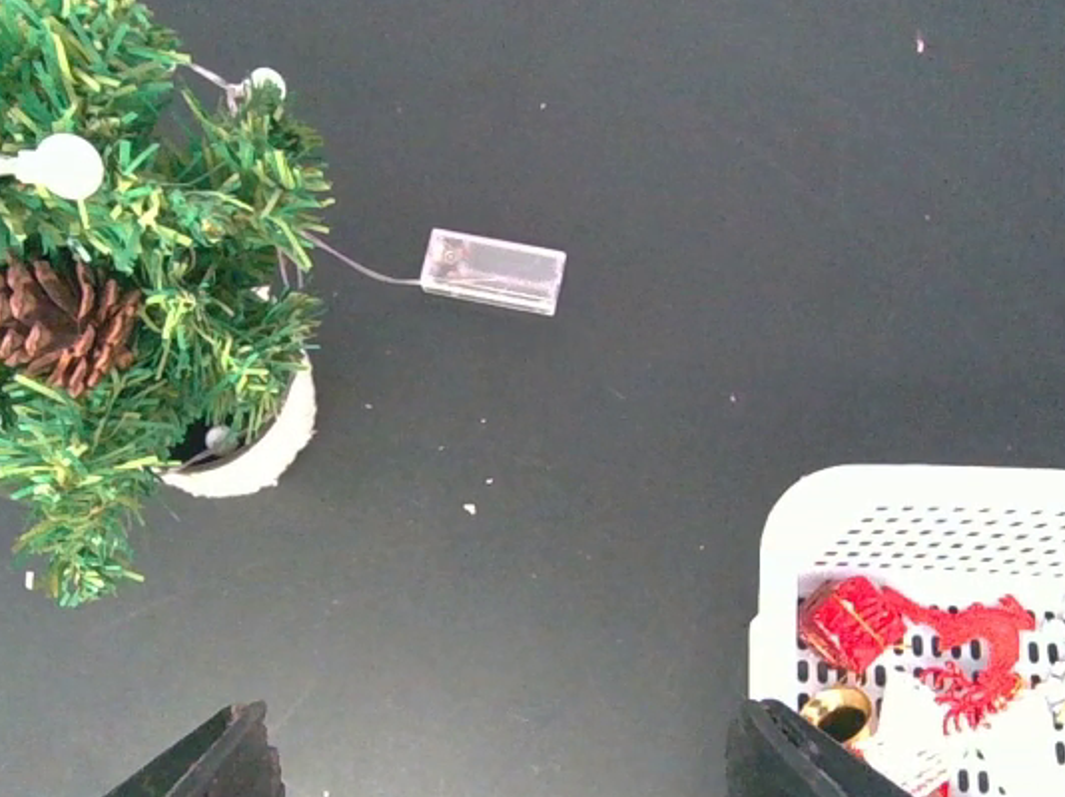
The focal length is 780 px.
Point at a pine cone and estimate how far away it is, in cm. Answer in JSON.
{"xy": [40, 319], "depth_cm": 20.6}
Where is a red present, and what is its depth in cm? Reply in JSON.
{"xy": [850, 620], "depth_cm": 35.9}
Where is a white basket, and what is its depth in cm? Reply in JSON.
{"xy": [788, 517], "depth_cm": 30.6}
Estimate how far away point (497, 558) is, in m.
0.41
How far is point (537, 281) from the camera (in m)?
0.43
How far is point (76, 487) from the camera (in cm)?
21.1
